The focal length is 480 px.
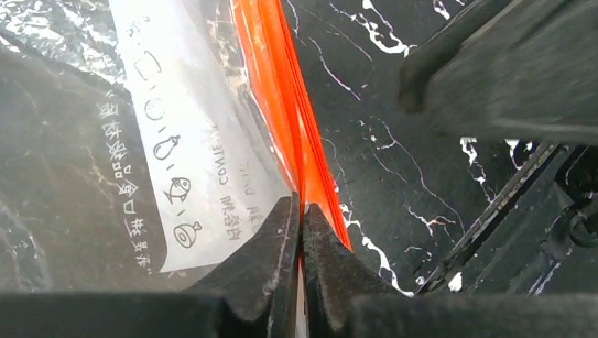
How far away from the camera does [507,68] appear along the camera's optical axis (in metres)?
0.08

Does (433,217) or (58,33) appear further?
(433,217)

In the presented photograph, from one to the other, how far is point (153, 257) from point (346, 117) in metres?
0.15

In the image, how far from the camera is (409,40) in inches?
13.25

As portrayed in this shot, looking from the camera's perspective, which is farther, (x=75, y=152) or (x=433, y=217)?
(x=433, y=217)

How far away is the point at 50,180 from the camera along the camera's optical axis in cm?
25.4

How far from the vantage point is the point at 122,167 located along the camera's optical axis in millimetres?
267

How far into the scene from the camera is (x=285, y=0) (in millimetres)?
304

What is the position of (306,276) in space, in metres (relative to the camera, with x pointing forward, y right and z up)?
(0.088, 0.001, -0.020)

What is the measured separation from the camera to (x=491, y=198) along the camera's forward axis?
362 mm

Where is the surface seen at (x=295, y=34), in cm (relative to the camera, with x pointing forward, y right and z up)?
(30.6, -0.2, 8.7)

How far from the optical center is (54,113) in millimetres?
255

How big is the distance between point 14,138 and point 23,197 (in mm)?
31

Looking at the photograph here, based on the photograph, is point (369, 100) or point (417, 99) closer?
point (417, 99)

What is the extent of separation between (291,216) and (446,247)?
248 mm

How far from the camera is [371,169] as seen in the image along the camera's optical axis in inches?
12.76

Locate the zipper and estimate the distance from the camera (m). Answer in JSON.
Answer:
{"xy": [261, 28], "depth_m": 0.140}

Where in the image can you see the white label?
[169, 104]

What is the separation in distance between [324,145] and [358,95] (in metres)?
0.04
